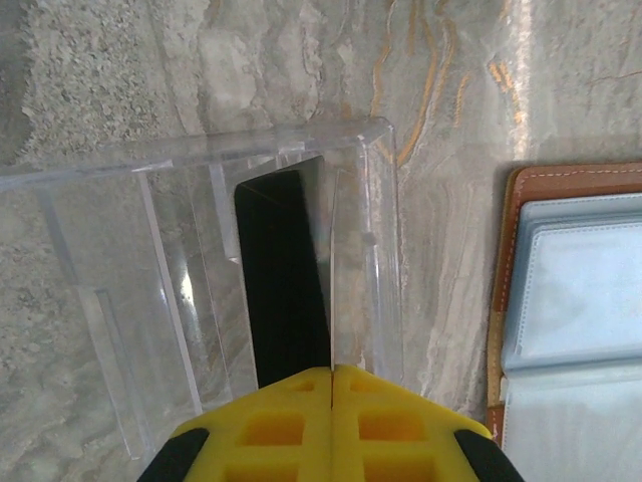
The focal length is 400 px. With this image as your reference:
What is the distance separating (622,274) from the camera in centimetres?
14.3

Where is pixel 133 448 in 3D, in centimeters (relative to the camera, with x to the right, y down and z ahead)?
(-8.2, 8.8, 16.6)

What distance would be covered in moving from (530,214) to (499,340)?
0.06 metres

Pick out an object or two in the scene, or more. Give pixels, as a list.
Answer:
- clear plastic box [181,301]

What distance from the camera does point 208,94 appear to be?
126mm

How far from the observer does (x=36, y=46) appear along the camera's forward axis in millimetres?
118

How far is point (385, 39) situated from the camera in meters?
0.12

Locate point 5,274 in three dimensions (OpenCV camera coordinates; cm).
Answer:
(-11.4, 1.2, 13.9)

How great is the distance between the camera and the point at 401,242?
5.78 inches

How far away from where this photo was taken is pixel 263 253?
93 millimetres

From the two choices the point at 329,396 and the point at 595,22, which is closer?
the point at 329,396

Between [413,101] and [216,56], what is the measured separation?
2.57 inches

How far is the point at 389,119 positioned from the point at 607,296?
4.13 inches

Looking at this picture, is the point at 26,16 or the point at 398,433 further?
the point at 26,16

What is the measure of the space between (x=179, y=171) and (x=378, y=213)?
7.1cm

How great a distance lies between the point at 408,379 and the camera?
16.6 cm

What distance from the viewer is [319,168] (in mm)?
124

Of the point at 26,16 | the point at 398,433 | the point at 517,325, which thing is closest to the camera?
the point at 398,433
